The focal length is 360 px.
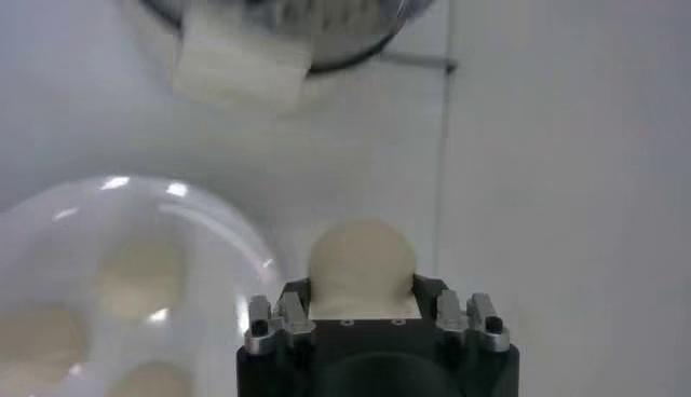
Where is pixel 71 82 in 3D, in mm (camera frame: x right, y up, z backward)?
(-281, 125, -358)

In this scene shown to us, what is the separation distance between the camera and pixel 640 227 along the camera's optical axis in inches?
28.87

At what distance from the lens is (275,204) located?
0.437 meters

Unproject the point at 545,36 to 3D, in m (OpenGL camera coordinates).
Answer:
(0.366, 0.313, -0.652)

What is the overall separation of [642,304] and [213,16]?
3.012 feet

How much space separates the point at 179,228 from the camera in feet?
1.256

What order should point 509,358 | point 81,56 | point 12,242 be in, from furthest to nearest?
1. point 81,56
2. point 12,242
3. point 509,358

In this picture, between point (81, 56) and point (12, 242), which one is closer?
point (12, 242)

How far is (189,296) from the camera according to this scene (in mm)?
388

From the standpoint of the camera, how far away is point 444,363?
139mm

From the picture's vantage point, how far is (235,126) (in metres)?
0.422

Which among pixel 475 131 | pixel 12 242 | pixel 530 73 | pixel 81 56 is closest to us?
pixel 12 242

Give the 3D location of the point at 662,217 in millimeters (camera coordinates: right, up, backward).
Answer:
(682, -27, -764)

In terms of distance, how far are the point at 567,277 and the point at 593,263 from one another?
78 mm

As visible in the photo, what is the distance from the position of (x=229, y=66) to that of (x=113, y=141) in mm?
221

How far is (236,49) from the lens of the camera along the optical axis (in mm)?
229

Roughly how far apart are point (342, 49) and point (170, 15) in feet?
0.402

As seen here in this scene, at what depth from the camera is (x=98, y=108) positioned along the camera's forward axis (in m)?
0.366

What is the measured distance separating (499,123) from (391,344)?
0.539m

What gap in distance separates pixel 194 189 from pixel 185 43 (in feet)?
0.643

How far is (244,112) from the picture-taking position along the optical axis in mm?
427

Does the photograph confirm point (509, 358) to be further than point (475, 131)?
No
